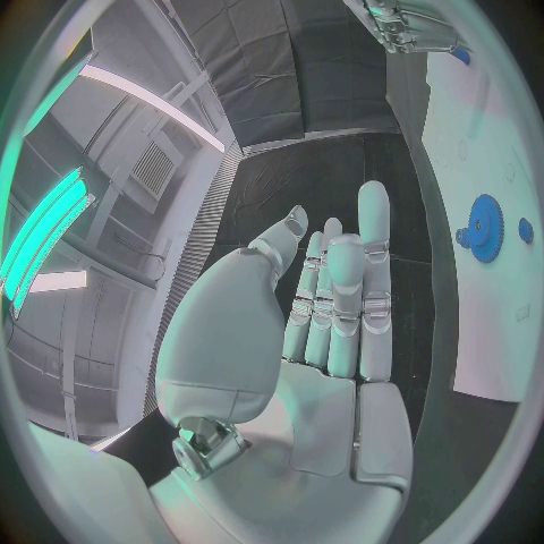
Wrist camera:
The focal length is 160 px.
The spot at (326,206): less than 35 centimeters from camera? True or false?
False.
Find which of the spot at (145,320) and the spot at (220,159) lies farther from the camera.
The spot at (220,159).
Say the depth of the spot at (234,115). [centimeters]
102 centimeters, roughly.
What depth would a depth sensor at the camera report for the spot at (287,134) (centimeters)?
That's 104 centimeters.
